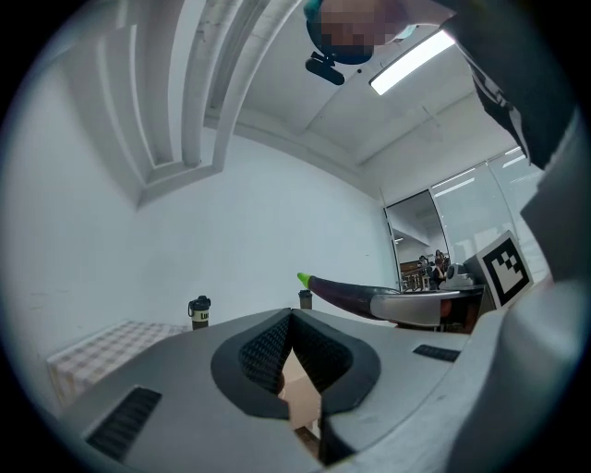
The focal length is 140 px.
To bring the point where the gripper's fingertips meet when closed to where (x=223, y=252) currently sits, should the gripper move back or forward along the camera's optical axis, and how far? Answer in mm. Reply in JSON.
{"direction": "forward", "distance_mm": 690}

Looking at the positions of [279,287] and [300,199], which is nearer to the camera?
[279,287]

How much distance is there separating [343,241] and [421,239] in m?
2.387

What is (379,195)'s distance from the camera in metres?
2.378

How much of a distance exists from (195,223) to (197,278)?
33.6 centimetres

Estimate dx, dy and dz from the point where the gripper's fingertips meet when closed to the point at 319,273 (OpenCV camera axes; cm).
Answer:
(18.5, 25.2, 99.4)

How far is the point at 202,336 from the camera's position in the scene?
0.055 meters

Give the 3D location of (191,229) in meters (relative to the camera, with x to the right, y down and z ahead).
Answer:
(-0.630, -0.043, 0.733)

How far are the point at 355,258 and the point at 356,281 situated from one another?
24.1 centimetres

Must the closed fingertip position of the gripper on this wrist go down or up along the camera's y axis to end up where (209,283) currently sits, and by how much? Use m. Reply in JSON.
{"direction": "down", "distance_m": 0.217}

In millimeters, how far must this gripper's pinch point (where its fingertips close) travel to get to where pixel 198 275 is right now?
831

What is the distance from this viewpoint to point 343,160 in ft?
6.917

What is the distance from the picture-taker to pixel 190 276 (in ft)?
2.193

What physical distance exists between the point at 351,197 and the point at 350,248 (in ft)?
2.291

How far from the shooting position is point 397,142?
6.474 ft

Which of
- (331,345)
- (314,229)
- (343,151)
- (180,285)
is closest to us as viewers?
(331,345)

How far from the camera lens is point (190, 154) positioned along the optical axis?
780 mm

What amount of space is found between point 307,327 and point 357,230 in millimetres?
1630

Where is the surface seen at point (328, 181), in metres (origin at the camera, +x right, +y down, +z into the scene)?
(0.377, -0.631, 1.509)

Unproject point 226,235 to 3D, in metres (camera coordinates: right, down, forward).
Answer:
(-0.437, -0.009, 0.835)

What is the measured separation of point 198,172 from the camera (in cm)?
81.8

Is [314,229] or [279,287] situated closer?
[279,287]

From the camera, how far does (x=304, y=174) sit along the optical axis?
4.391 ft

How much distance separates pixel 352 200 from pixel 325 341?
1.804m

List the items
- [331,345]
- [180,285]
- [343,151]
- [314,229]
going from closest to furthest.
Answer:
[331,345] → [180,285] → [314,229] → [343,151]

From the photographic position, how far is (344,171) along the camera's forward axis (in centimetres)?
203.9

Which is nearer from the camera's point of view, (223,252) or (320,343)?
(320,343)
